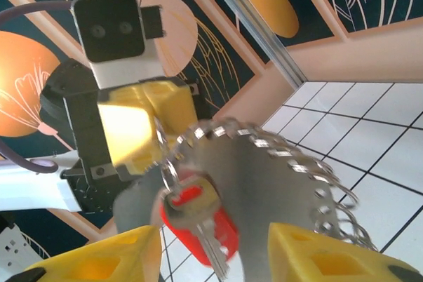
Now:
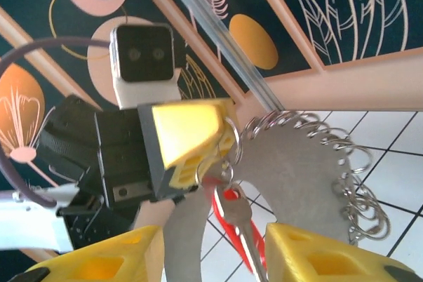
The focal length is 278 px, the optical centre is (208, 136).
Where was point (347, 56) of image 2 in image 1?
[373, 21]
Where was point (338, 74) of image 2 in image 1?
[363, 42]
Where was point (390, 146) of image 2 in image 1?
[413, 122]
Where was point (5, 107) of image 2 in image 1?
[30, 83]
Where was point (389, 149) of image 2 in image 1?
[411, 126]
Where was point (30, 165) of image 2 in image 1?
[56, 137]
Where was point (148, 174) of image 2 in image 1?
hidden
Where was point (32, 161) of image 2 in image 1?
[57, 134]
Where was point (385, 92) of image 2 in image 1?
[415, 62]
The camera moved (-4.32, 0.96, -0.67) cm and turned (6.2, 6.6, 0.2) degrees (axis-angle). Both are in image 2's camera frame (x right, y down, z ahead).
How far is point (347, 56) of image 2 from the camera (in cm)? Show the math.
Same point in image 1: (373, 21)
Lens distortion: small
Corrected for the turn = (373, 21) rotated by (-6.2, -6.6, -0.2) degrees = (327, 60)
Parallax in x = 327 - 347 = -20 px
Pixels from centre = 327 - 208 = 119 px
Depth = (focal length * move right - pixels from centre * move ahead) / parallax = (278 * (-4.32) - 119 * (-0.67)) / (-20) = (-1200.96 - (-79.73)) / (-20) = -1121.23 / (-20) = 56.1 cm
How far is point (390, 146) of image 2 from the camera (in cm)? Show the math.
Same point in image 1: (413, 122)
Lens distortion: small
Corrected for the turn = (413, 122) rotated by (-6.2, -6.6, -0.2) degrees = (367, 151)
Parallax in x = 367 - 390 = -23 px
Pixels from centre = 367 - 208 = 159 px
Depth = (focal length * move right - pixels from centre * move ahead) / parallax = (278 * (-4.32) - 159 * (-0.67)) / (-23) = (-1200.96 - (-106.53)) / (-23) = -1094.43 / (-23) = 47.6 cm
